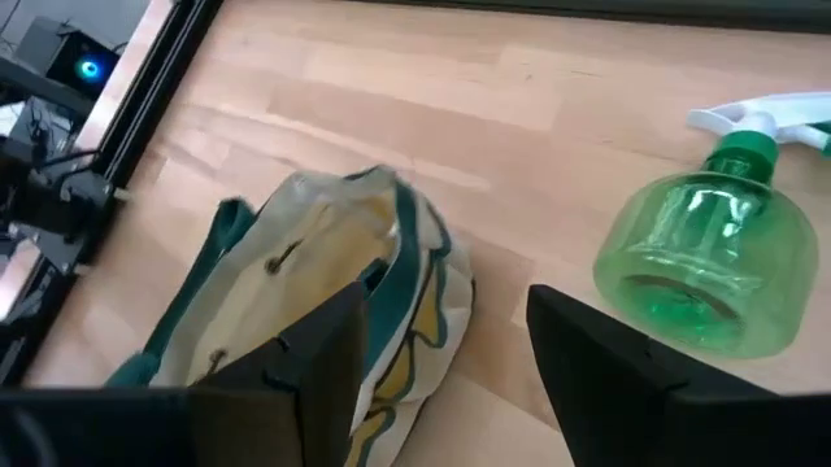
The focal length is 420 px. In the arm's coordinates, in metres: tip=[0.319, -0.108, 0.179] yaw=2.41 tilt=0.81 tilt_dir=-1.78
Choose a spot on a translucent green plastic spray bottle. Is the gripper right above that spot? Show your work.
Translucent green plastic spray bottle: at (705, 266)
Going straight down, the gripper lands at: (567, 342)
Gap right in the picture ~ 0.073 m
Gap up in the picture ~ 0.027 m
Picture right, in the arm's axes = (cos(yaw), sin(yaw)) = (cos(2.41), sin(2.41)) = (-0.744, 0.668)
Picture up, in the arm's axes = (-sin(yaw), cos(yaw)) = (-0.668, -0.744)
Move = gap right * picture right + gap up * picture up = 0.073 * (-0.744, 0.668) + 0.027 * (-0.668, -0.744) = (-0.072, 0.029) m
New position = tip + move = (0.319, -0.108) + (-0.072, 0.029) = (0.247, -0.079) m
Distance to move = sqrt((-0.072)**2 + 0.029**2) = 0.078 m
Lined up (within 0.02 m)? 0.078 >= 0.02, so no
